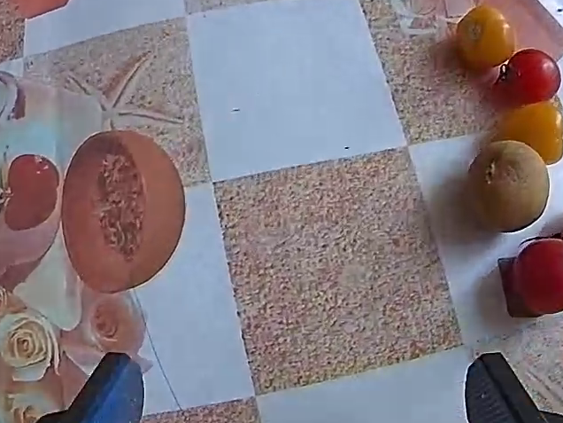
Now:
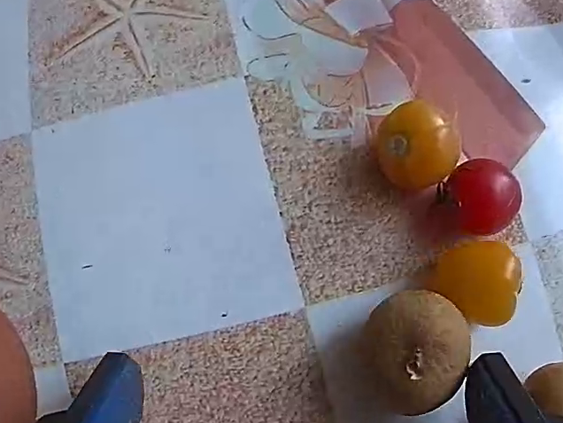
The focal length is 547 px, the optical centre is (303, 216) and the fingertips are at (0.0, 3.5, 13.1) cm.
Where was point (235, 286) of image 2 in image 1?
[352, 130]
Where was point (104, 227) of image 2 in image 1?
[248, 85]
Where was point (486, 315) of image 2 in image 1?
[544, 152]
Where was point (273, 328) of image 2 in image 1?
[383, 159]
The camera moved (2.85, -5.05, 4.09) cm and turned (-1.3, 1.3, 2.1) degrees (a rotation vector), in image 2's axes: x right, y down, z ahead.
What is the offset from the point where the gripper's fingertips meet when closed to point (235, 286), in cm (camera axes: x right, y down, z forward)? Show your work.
Same point in image 1: (352, 130)
Lens distortion: small
With the camera's turn undone = (352, 130) rotated by (1.3, -1.3, -2.1) degrees = (336, 116)
Parallax in y = 116 - 286 = -170 px
Pixels from centre = 116 - 216 = -100 px
Depth = (focal length * move down - pixels from centre * move ahead) / parallax = (547 * (-5.05) - (-100) * 4.09) / (-170) = (-2762.35 - (-409)) / (-170) = -2353.35 / (-170) = 13.8 cm
Right of the camera = (x - centre x) * depth / focal length = (235 - 303) * 13.8 / 547 = -1.7 cm
Down from the camera = (y - centre y) * depth / focal length = (286 - 216) * 13.8 / 547 = 1.8 cm
From the fingertips = (right, down, depth) - fingertips = (-1.7, 1.8, 13.8) - (0.0, 3.5, 13.1) = (-1.7, -1.7, 0.7) cm
Between the fingers? maybe
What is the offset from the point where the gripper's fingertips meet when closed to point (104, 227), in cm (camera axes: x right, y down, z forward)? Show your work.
Same point in image 1: (248, 85)
Lens distortion: small
With the camera's turn undone = (248, 85) rotated by (1.3, -1.3, -2.1) degrees = (230, 74)
Parallax in y = 74 - 227 = -153 px
Pixels from centre = 74 - 216 = -142 px
Depth = (focal length * move down - pixels from centre * move ahead) / parallax = (547 * (-5.05) - (-142) * 4.09) / (-153) = (-2762.35 - (-580.78)) / (-153) = -2181.57 / (-153) = 14.3 cm
Right of the camera ≈ -5.4 cm
Down from the camera ≈ 0.3 cm
From the fingertips = (right, down, depth) - fingertips = (-5.4, 0.3, 14.3) - (0.0, 3.5, 13.1) = (-5.4, -3.2, 1.2) cm
Between the fingers? no
